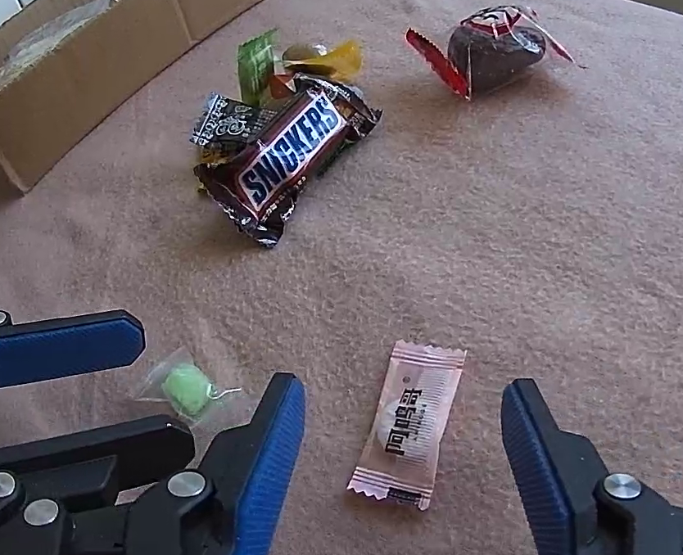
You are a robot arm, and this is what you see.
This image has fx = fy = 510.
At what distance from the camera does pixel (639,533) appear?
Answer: 59 millimetres.
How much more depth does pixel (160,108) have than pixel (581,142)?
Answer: 81 millimetres.
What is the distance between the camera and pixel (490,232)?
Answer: 173 millimetres.
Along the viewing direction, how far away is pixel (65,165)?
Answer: 258 millimetres.
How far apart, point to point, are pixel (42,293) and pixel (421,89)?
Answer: 199 millimetres.
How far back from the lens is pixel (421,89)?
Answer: 227 millimetres.
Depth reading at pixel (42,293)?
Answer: 199 millimetres.
